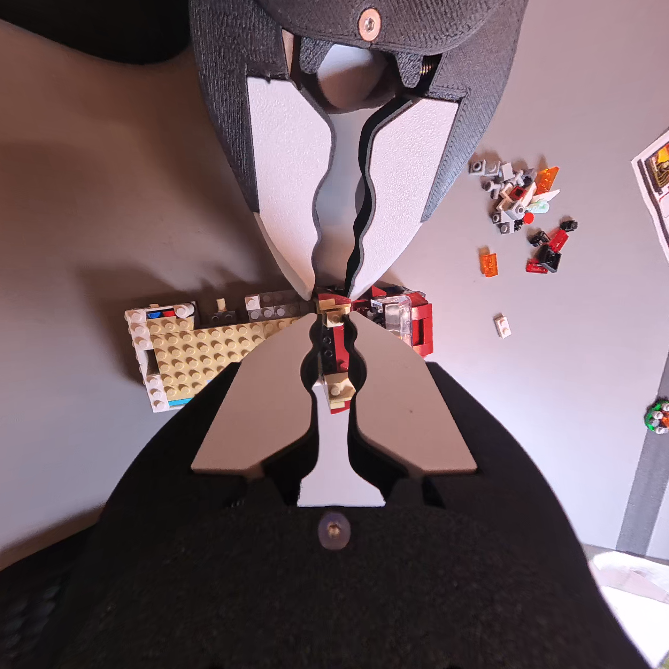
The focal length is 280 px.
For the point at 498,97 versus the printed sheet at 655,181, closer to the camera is the point at 498,97.
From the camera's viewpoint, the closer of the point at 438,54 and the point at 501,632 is the point at 501,632.
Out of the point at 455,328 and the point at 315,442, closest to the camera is the point at 315,442.
